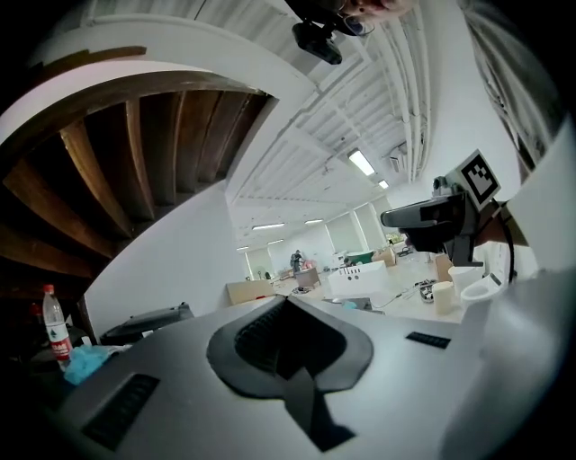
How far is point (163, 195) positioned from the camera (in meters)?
0.98

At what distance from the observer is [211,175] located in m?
1.42

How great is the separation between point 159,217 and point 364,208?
5.81 metres

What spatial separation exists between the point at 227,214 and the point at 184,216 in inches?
20.63

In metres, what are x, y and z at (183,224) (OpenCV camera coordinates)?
(-1.096, -0.090, 1.248)

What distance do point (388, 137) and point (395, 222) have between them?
293.5cm

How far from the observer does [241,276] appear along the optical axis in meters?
1.57

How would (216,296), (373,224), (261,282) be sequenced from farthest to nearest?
1. (373,224)
2. (261,282)
3. (216,296)

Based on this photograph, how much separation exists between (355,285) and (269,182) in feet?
10.25

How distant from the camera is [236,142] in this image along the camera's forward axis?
1263 millimetres

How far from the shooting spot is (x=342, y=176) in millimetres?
2916

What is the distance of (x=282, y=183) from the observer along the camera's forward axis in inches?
101.82

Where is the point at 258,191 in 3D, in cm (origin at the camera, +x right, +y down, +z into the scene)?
(-54.2, -81.1, 260.2)

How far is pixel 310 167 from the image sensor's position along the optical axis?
230.6 cm

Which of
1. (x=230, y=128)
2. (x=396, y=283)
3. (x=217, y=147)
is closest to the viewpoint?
(x=230, y=128)

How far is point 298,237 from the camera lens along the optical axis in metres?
5.80

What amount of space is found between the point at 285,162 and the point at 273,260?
5.16m

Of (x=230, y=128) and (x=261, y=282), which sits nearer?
(x=230, y=128)

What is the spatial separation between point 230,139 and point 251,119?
0.31 meters

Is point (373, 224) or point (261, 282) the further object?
point (373, 224)

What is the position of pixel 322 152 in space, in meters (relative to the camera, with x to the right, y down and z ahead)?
(0.498, -1.101, 1.668)

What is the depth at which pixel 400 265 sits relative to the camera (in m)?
3.61

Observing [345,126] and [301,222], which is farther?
[301,222]
